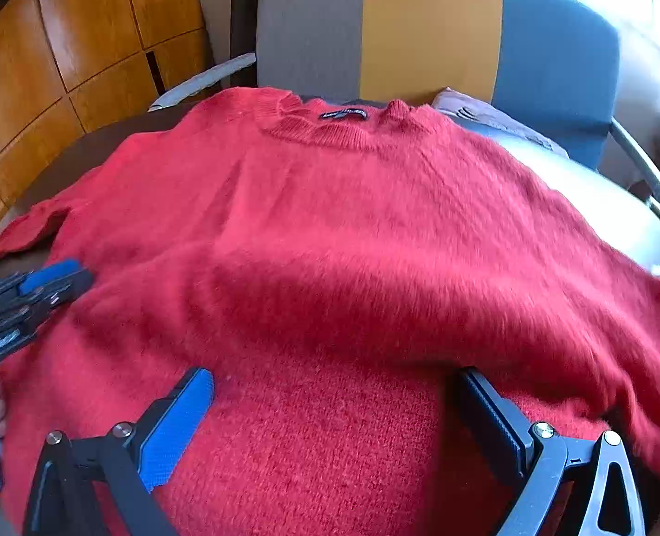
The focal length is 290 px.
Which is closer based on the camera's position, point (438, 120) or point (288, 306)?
point (288, 306)

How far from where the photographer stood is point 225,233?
0.488 ft

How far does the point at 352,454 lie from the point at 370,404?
0.021m

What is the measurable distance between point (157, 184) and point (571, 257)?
0.303 metres

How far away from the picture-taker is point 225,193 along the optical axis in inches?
6.93

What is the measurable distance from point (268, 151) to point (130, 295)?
0.145 meters

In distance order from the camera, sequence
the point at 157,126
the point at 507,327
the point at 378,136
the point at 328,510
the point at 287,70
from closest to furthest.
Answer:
the point at 328,510
the point at 507,327
the point at 378,136
the point at 157,126
the point at 287,70

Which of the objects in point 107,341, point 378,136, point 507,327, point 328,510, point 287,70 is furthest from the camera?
point 287,70

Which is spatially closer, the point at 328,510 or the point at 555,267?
the point at 328,510

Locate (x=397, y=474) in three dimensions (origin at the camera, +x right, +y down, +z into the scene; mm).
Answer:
(24, 73, 79)

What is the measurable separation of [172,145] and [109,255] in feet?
0.461

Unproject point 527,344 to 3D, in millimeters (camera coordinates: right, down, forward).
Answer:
(79, 29, 91)

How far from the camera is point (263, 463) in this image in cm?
8.2

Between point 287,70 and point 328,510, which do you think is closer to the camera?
point 328,510

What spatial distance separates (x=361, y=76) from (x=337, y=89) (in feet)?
0.282

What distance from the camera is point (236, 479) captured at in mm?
77

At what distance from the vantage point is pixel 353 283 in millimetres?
105

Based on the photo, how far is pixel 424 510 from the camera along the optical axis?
6.8cm

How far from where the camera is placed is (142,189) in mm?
193

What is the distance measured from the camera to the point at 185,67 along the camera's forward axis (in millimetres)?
944

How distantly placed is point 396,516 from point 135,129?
1.840 ft

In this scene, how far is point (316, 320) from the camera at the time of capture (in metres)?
0.107

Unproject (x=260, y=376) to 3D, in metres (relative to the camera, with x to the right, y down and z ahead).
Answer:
(-0.028, 0.043, 0.106)
